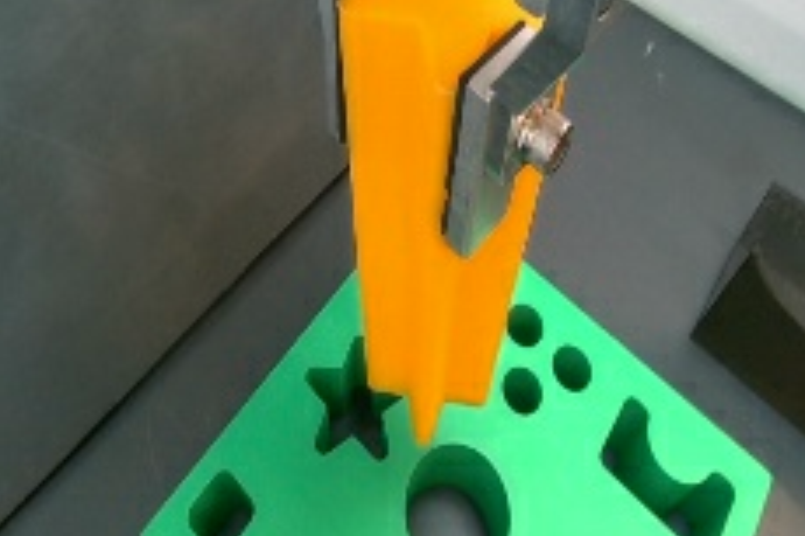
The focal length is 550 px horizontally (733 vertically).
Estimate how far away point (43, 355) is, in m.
0.314
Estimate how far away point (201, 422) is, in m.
0.343
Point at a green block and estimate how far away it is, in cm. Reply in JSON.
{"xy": [621, 520], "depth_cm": 27.1}
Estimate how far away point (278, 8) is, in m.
0.384
